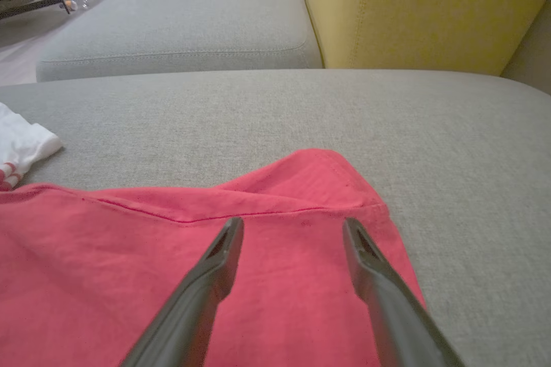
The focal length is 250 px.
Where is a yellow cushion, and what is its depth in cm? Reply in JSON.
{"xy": [439, 34], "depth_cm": 37.9}
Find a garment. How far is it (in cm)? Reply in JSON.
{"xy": [6, 143], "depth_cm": 19.4}
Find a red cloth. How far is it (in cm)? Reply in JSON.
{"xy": [78, 256], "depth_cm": 12.4}
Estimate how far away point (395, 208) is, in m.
0.165
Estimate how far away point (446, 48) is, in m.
0.394
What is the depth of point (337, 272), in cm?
13.2
